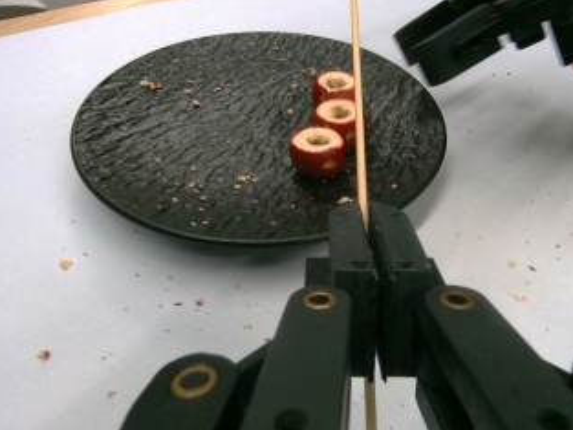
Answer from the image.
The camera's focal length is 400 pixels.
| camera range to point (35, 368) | 0.155 metres |
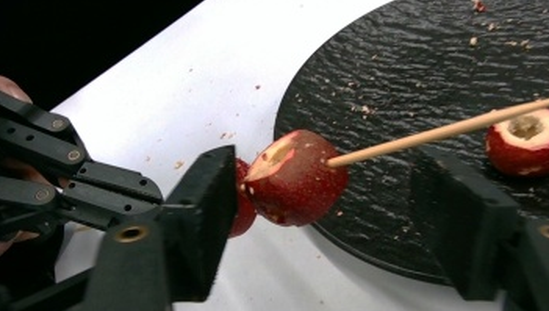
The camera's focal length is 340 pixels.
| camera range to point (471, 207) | 0.070 metres |
